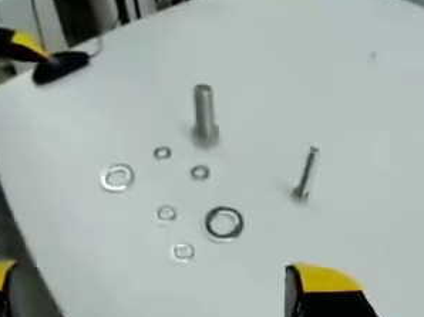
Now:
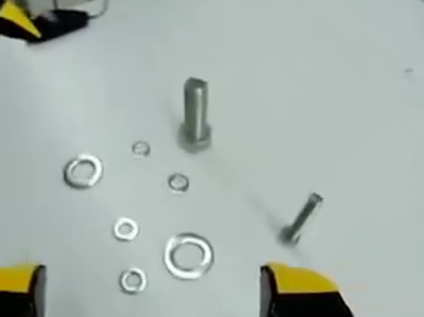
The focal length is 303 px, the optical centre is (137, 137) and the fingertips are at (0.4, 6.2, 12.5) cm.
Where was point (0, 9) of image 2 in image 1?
[13, 37]
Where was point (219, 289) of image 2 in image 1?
[251, 246]
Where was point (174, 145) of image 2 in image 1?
[190, 145]
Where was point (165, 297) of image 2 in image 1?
[210, 260]
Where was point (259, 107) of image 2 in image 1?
[253, 105]
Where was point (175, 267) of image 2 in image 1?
[214, 235]
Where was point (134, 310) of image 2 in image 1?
[187, 275]
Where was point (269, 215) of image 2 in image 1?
[280, 183]
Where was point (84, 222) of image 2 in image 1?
[127, 216]
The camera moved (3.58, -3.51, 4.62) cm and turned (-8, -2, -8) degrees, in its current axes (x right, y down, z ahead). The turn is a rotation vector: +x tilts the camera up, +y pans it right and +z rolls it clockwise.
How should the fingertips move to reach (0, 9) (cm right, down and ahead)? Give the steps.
Match in image 1: (13, 37)
Lens distortion: too large to triangulate
Depth ≈ 23.7 cm
Right of the camera ≈ -12.5 cm
Down from the camera ≈ -11.7 cm
From the fingertips = (right, down, depth) - fingertips = (-12.5, -11.7, 23.7) - (0.4, 6.2, 12.5) = (-12.9, -17.9, 11.2) cm
Between the fingers? no
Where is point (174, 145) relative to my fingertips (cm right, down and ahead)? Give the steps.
Match in image 1: (190, 145)
Lens distortion: small
With the camera's turn undone = (190, 145) rotated by (8, 2, 8) degrees = (203, 111)
Disparity in y = 111 - 145 = -34 px
Pixels from centre = 111 - 137 = -26 px
Depth = (focal length · move down - pixels from centre · move ahead) / disparity = (303 · (-3.51) - (-26) · 4.62) / (-34) = (-1063.53 - (-120.12)) / (-34) = -943.41 / (-34) = 27.7 cm
Right of the camera = (x - centre x) · depth / focal length = (174 - 137) · 27.7 / 303 = 3.4 cm
Down from the camera = (y - centre y) · depth / focal length = (145 - 137) · 27.7 / 303 = 0.7 cm
From the fingertips = (right, down, depth) - fingertips = (3.4, 0.7, 27.7) - (0.4, 6.2, 12.5) = (3.0, -5.5, 15.2) cm
Between the fingers? no
